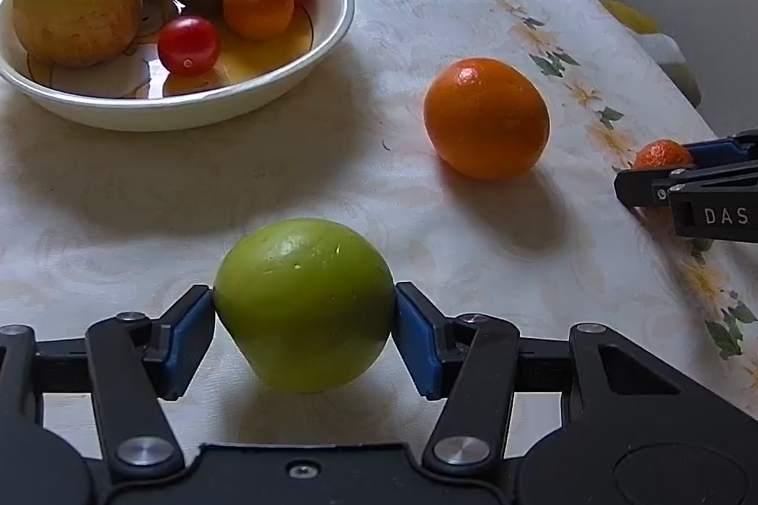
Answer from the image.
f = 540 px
Question: To crop this photo so the green apple at column 303, row 302 is cut out but the yellow apple at column 77, row 3 stays in, which side should be trimmed: left or right?
Answer: Right.

Question: Which side of the green apple at column 303, row 302 is the inner side, facing the large orange at column 487, row 119, in the image, right or left?
Answer: Right.

Question: Someone says the green apple at column 303, row 302 is farther from the camera than the large orange at column 487, row 119. Are they right?
Answer: No.

Question: If y counts upward from the bottom of the image, does min(y of the large orange at column 487, row 119, y of the yellow apple at column 77, row 3) equal the y of the large orange at column 487, row 119?
Answer: Yes.

